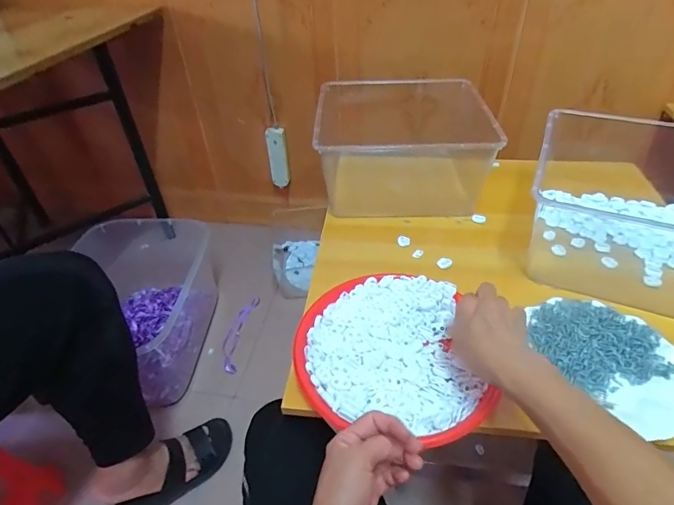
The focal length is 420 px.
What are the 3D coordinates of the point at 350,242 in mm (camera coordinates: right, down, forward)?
(21, -16, 663)

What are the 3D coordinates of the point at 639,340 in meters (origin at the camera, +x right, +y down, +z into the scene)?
(0.355, 0.104, 0.496)

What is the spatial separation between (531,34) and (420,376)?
0.867 meters

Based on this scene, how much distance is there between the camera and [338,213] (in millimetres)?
730

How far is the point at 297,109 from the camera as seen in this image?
1.169 m

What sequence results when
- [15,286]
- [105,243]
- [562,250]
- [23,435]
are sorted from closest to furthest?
[15,286] → [562,250] → [23,435] → [105,243]

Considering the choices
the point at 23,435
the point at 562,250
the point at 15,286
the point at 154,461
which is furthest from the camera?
the point at 23,435

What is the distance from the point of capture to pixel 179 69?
1.100 metres

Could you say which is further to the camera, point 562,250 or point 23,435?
point 23,435

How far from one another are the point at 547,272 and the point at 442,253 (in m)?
0.150

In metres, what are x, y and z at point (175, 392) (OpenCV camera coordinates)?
(-0.377, 0.326, 0.985)

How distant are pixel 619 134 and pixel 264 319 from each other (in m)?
1.042

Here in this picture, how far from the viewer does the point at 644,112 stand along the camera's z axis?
3.274ft

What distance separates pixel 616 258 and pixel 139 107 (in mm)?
1162

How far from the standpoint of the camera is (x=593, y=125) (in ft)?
3.468

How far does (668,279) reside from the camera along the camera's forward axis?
58.4 centimetres

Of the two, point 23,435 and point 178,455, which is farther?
point 23,435

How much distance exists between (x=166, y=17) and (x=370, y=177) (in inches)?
26.48

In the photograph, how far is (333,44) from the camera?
102.3 cm

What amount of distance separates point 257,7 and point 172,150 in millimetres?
487

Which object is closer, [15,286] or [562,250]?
[15,286]

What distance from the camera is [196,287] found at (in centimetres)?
116.8

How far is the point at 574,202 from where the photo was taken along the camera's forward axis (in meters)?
0.711
